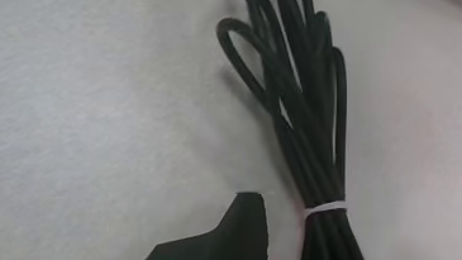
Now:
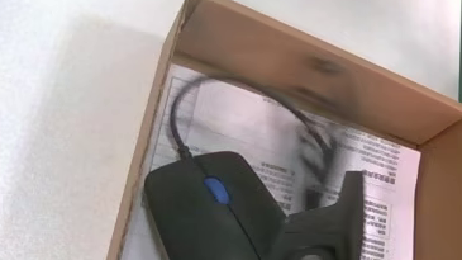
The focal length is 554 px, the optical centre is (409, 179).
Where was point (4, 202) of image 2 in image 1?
out of view
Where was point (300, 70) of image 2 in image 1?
out of view
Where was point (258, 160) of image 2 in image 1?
out of view
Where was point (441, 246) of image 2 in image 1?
out of view
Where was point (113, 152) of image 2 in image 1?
out of view
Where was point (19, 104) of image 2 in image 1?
out of view
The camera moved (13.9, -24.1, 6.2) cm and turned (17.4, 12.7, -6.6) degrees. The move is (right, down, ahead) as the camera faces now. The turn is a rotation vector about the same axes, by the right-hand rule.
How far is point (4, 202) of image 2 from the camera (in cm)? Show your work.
Match in image 1: out of view, so can't triangulate
Depth by eye: about 23.5 cm
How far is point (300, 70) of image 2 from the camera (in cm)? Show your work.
Match in image 1: out of view, so can't triangulate
Depth by eye: about 29.5 cm
